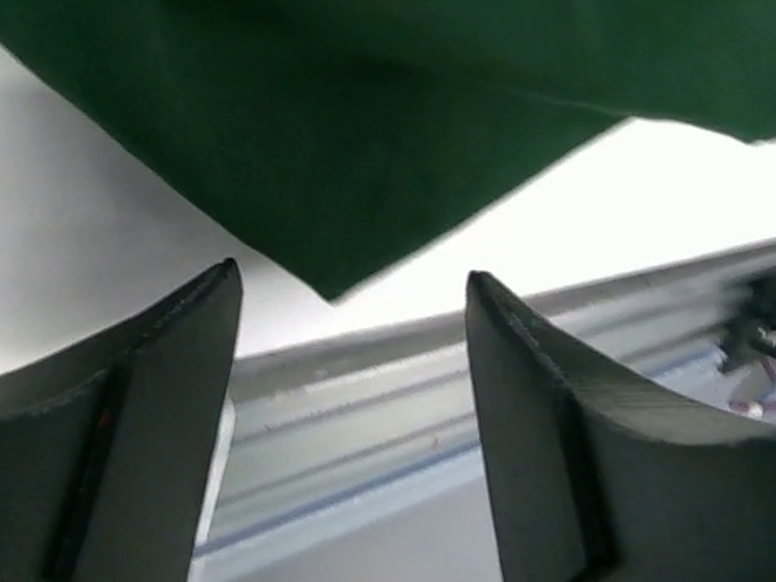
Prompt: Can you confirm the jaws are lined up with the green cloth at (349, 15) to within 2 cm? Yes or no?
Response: no

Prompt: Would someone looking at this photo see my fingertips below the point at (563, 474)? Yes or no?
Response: no

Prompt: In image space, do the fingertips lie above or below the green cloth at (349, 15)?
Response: below

